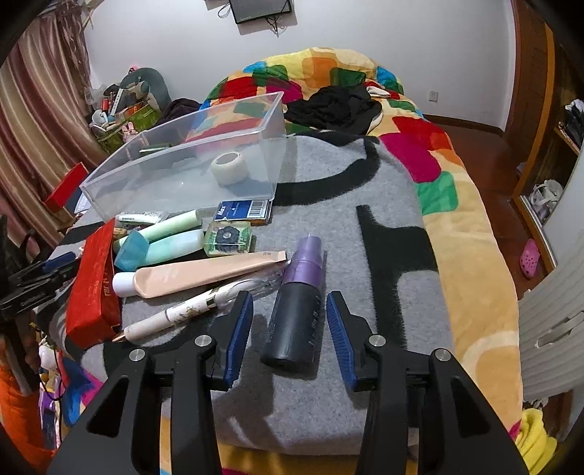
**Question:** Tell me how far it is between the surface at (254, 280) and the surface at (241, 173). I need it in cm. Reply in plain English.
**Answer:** Going straight from the surface at (254, 280) to the surface at (241, 173) covers 9.6 centimetres.

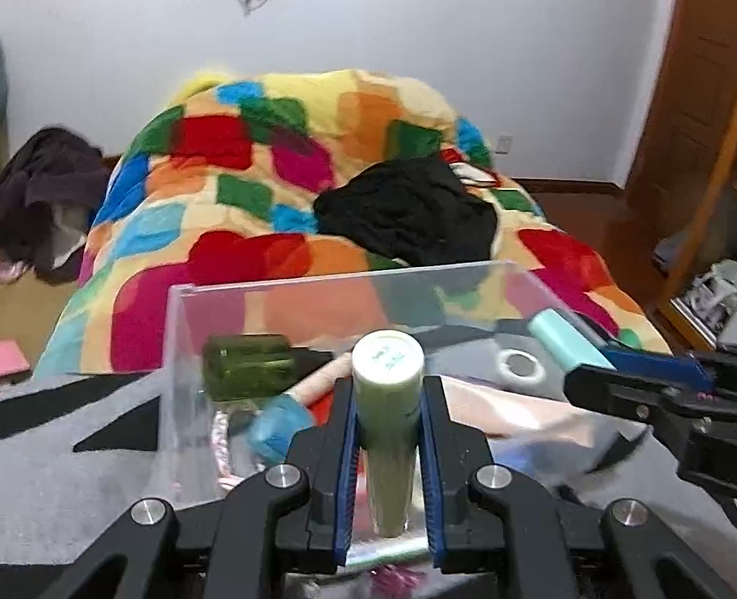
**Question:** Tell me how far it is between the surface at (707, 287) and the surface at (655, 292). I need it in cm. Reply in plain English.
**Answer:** Going straight from the surface at (707, 287) to the surface at (655, 292) covers 29.3 centimetres.

